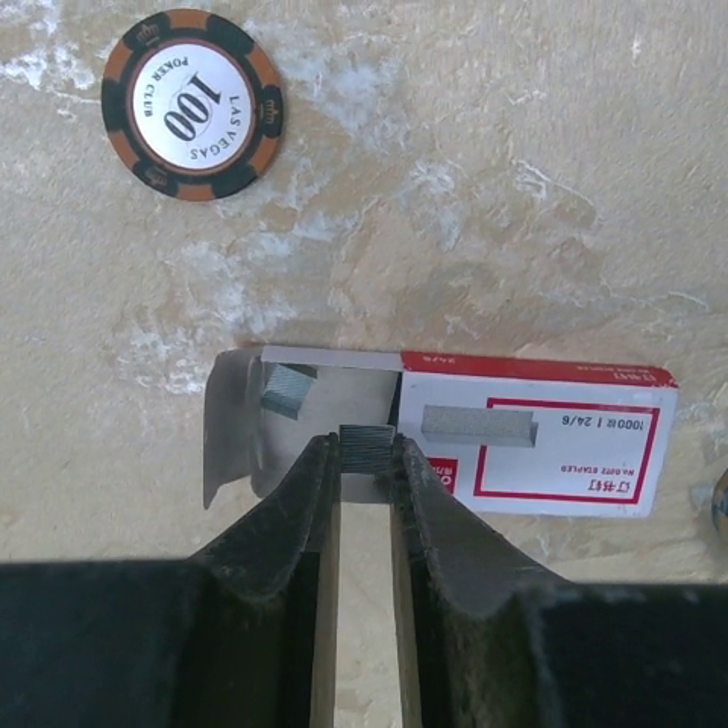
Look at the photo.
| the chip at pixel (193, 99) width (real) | 4.0 cm |
